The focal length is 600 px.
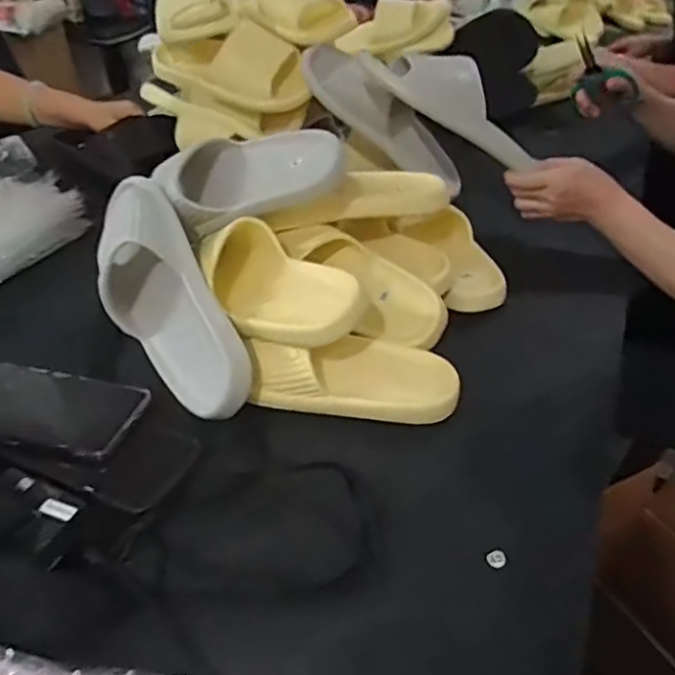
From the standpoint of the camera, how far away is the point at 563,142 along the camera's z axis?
1.096m

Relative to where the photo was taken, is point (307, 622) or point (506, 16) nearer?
point (307, 622)

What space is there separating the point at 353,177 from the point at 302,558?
0.436m

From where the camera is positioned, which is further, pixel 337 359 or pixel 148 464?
pixel 337 359

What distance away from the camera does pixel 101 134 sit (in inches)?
36.19

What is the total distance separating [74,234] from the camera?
0.772 metres

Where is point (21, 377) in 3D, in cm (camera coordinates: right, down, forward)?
(-28.3, 3.6, 53.4)

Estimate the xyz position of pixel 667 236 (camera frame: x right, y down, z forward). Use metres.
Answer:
(0.398, -0.122, 0.718)

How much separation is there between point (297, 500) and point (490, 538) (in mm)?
147

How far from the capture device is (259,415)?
0.521 m

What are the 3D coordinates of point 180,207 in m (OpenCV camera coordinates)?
(-0.154, -0.127, 0.584)

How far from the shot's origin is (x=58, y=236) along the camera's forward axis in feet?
2.481

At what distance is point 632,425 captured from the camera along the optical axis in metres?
1.066

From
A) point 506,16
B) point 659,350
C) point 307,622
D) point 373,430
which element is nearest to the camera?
point 307,622

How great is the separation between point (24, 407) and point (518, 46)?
103.9cm

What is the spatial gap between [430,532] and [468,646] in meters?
0.080

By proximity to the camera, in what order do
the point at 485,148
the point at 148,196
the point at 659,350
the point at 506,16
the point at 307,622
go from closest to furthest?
the point at 307,622 → the point at 148,196 → the point at 485,148 → the point at 659,350 → the point at 506,16

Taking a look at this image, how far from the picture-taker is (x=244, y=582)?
16.07 inches

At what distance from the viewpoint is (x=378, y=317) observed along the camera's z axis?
2.014ft

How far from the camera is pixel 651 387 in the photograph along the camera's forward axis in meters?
1.018

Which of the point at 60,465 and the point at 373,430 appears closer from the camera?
the point at 60,465

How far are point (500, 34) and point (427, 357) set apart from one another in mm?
828

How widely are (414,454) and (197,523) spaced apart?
7.06 inches
